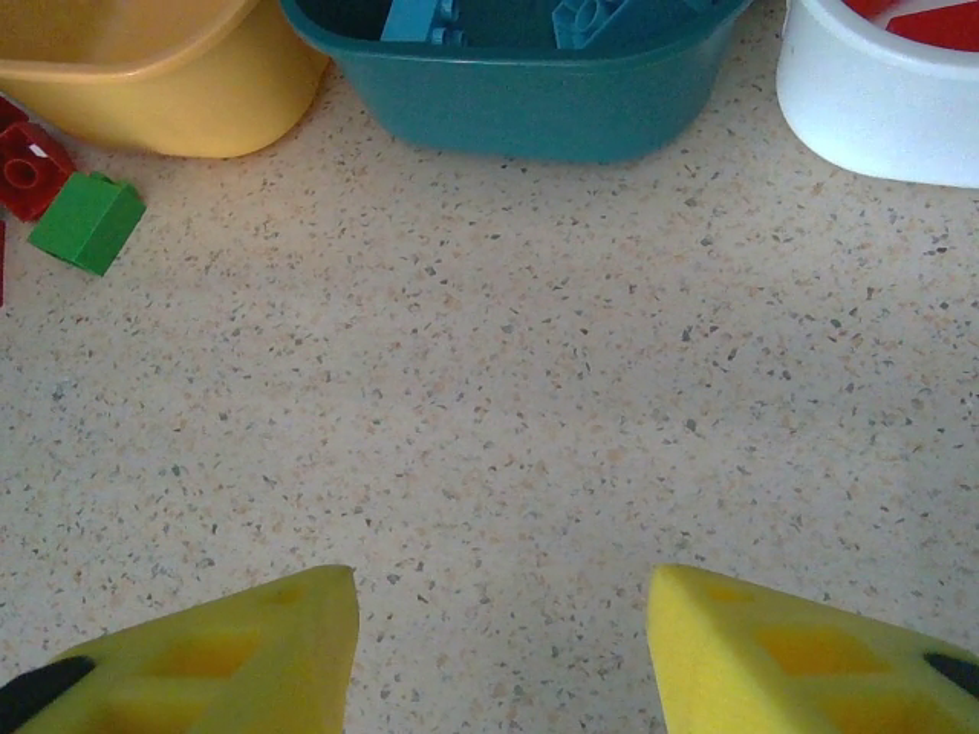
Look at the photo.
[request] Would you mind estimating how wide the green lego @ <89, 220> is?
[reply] 3.6 cm
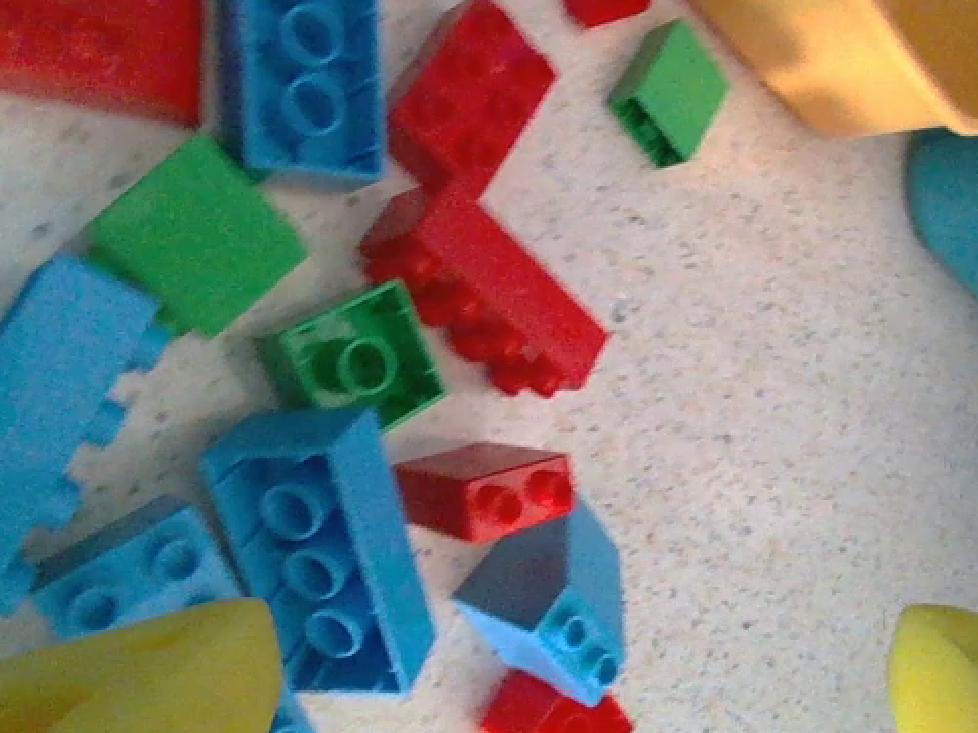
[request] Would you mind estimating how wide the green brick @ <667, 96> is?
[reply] 3.4 cm
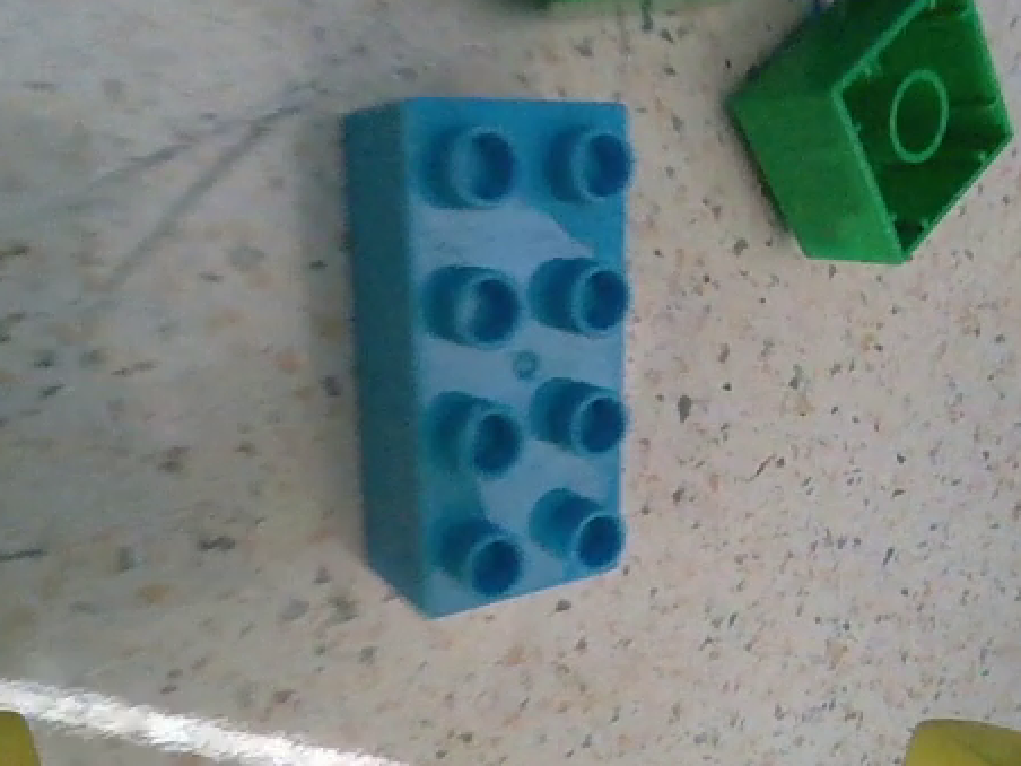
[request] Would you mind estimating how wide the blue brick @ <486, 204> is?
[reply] 3.5 cm
